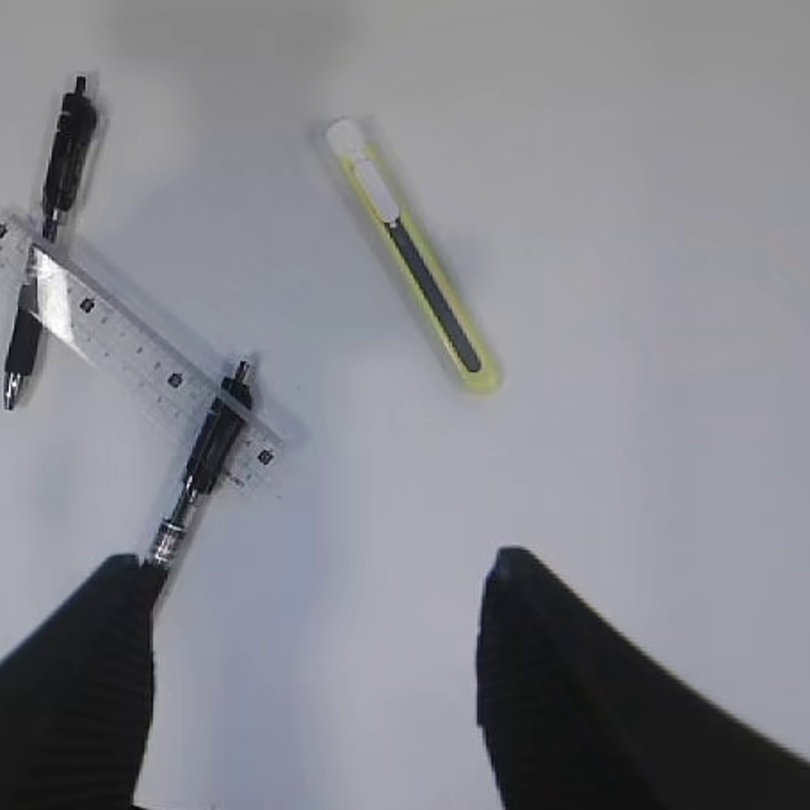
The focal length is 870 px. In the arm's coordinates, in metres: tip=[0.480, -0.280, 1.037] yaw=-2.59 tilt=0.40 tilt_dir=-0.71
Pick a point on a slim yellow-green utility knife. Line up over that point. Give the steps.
Slim yellow-green utility knife: pixel (438, 301)
Spot straight below the gripper: (370, 424)
Offset right in the picture: about 0.028 m
Offset up in the picture: about 0.051 m
Picture right, in the arm's axes = (cos(yaw), sin(yaw)) = (cos(-2.59), sin(-2.59)) = (-0.852, -0.524)
Picture up, in the arm's axes = (-sin(yaw), cos(yaw)) = (0.524, -0.852)
Move = offset right * picture right + offset up * picture up = 0.028 * (-0.852, -0.524) + 0.051 * (0.524, -0.852) = (0.003, -0.058) m
Goal = tip + move = (0.480, -0.280) + (0.003, -0.058) = (0.483, -0.338) m
Length of the move = sqrt(0.003^2 + (-0.058)^2) = 0.058 m
Lined up before moving (within 0.02 m)? 0.058 >= 0.02, so no
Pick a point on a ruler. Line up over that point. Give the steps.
Ruler: pixel (77, 310)
Spot straight below the gripper: (370, 424)
Offset right in the picture: about -0.124 m
Offset up in the picture: about 0.048 m
Picture right, in the arm's axes = (cos(yaw), sin(yaw)) = (cos(-2.59), sin(-2.59)) = (-0.852, -0.524)
Picture up, in the arm's axes = (-sin(yaw), cos(yaw)) = (0.524, -0.852)
Move = offset right * picture right + offset up * picture up = -0.124 * (-0.852, -0.524) + 0.048 * (0.524, -0.852) = (0.131, 0.024) m
Goal = tip + move = (0.480, -0.280) + (0.131, 0.024) = (0.611, -0.256) m
Length of the move = sqrt(0.131^2 + 0.024^2) = 0.133 m
Lined up before moving (within 0.02 m)? 0.133 >= 0.02, so no
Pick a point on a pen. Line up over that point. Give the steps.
Pen: pixel (77, 114)
Spot straight below the gripper: (370, 424)
Offset right in the picture: about -0.124 m
Offset up in the picture: about 0.132 m
Picture right, in the arm's axes = (cos(yaw), sin(yaw)) = (cos(-2.59), sin(-2.59)) = (-0.852, -0.524)
Picture up, in the arm's axes = (-sin(yaw), cos(yaw)) = (0.524, -0.852)
Move = offset right * picture right + offset up * picture up = -0.124 * (-0.852, -0.524) + 0.132 * (0.524, -0.852) = (0.175, -0.047) m
Goal = tip + move = (0.480, -0.280) + (0.175, -0.047) = (0.655, -0.327) m
Length of the move = sqrt(0.175^2 + (-0.047)^2) = 0.181 m
Lined up before moving (within 0.02 m)? 0.181 >= 0.02, so no
